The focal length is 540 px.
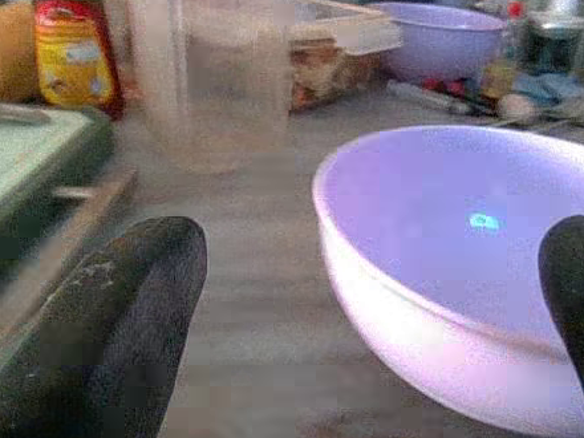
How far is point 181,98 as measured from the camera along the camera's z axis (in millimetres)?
289

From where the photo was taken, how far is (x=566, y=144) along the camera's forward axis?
21.1cm

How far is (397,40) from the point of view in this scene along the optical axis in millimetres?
400

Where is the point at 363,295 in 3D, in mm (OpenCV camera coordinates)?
(19, 20, 142)

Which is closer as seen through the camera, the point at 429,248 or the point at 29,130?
the point at 429,248

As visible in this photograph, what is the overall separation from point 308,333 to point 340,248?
60 millimetres

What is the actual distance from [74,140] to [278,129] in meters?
0.11

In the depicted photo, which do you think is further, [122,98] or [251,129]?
[122,98]

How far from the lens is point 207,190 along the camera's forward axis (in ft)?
0.95

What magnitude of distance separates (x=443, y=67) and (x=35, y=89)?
322 mm

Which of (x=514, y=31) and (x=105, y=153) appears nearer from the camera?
(x=105, y=153)

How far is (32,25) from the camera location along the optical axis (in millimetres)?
372

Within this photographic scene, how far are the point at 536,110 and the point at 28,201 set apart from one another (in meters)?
0.38

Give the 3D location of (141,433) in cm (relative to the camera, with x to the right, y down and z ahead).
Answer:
(-2.0, 2.9, 7.4)

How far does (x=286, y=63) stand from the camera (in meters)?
0.31

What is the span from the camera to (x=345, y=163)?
0.19 meters

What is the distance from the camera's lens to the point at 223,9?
275mm

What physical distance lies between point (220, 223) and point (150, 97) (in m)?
0.10

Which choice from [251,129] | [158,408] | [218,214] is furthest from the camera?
[251,129]

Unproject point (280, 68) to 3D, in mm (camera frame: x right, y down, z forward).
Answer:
(-6, -85, 307)

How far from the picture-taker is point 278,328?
0.638ft

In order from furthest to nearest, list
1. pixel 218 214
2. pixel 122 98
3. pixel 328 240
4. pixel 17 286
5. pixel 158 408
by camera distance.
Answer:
1. pixel 122 98
2. pixel 218 214
3. pixel 17 286
4. pixel 328 240
5. pixel 158 408

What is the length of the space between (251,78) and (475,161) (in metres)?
0.14
